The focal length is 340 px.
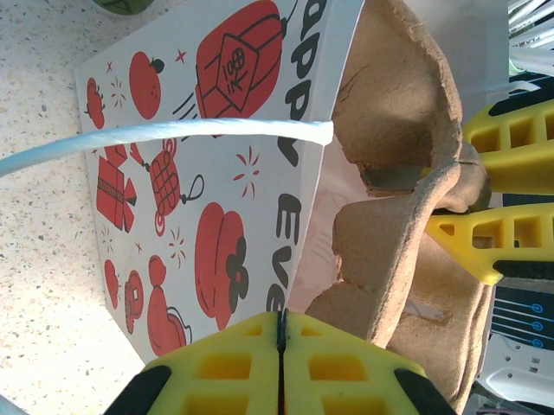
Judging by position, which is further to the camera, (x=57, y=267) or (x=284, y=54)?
(x=57, y=267)

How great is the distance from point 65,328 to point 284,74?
0.293 m

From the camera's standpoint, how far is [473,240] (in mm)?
126

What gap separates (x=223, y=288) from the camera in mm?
135

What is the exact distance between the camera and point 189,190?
152mm

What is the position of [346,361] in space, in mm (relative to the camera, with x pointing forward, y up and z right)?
(69, -32, 14)

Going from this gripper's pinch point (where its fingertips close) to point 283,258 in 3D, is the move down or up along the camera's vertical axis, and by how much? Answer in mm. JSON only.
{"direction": "up", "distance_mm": 18}

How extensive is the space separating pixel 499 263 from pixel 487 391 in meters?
0.397

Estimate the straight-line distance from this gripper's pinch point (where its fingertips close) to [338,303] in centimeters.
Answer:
3.4

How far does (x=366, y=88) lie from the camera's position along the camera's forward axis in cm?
12.8

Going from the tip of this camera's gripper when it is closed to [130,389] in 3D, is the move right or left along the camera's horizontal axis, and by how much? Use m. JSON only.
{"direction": "left", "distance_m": 0.026}

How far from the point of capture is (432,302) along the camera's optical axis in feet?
0.518

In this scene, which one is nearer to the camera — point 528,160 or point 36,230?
point 528,160

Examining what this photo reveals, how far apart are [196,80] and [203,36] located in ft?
0.057

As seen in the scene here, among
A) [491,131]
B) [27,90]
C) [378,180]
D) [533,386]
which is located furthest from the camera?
[533,386]

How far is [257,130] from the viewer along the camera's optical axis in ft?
0.264

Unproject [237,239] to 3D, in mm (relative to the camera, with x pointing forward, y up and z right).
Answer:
(125, -12, -15)

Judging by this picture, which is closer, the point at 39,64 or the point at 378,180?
the point at 378,180

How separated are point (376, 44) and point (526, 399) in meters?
0.456

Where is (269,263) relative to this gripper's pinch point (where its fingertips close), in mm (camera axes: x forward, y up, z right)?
(17, 16, -4)

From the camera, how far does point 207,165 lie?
138mm

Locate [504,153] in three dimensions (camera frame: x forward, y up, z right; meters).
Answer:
(0.123, 0.020, 0.084)

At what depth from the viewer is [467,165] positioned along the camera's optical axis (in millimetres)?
122

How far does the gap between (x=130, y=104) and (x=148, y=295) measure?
115 mm

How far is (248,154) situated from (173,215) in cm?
6.9

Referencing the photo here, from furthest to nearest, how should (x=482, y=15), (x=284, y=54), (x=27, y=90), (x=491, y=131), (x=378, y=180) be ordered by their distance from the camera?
(x=482, y=15) → (x=27, y=90) → (x=378, y=180) → (x=491, y=131) → (x=284, y=54)

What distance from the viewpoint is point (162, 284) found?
18.7 centimetres
